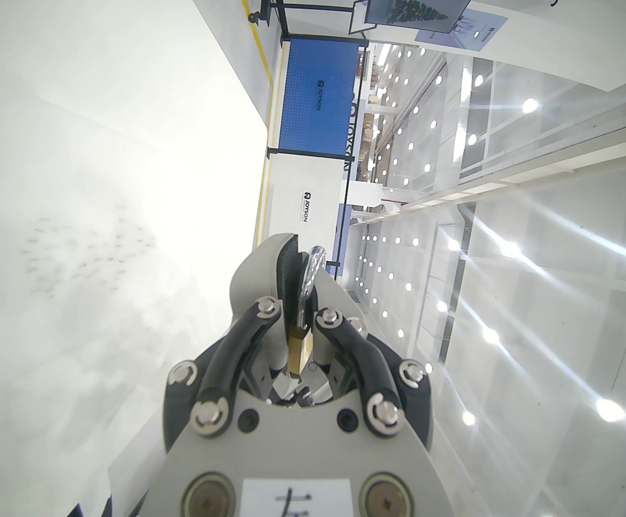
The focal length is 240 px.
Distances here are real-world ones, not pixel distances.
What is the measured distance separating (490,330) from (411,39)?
8.030 meters

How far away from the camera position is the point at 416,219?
10288 mm

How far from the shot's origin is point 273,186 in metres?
3.166

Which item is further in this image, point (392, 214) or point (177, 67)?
point (392, 214)

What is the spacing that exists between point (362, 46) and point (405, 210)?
8.500 meters

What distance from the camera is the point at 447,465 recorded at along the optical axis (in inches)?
287.34

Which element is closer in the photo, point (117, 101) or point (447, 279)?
point (117, 101)

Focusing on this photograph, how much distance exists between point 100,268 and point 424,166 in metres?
11.130

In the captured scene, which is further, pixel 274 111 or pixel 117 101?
pixel 274 111

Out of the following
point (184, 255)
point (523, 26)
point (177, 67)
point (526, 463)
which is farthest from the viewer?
point (526, 463)

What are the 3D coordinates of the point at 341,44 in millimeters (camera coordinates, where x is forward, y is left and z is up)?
(2808, -471, 2701)

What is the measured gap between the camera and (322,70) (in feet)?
9.407

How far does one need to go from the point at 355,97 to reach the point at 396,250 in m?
9.312

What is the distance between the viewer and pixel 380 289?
11.828 metres

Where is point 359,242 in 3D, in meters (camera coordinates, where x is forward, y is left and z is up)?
(12.014, -2.829, 0.826)

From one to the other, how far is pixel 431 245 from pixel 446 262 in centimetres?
95.2

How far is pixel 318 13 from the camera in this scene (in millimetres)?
2469

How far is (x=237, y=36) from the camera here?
5.681 feet

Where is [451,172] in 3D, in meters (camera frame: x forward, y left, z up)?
(8.315, -5.375, 3.151)

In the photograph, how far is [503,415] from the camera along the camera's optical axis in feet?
20.467

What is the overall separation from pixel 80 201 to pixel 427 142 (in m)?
11.504

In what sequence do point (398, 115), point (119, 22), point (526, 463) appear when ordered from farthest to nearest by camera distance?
point (398, 115)
point (526, 463)
point (119, 22)

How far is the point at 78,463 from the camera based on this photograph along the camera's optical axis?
0.221 metres
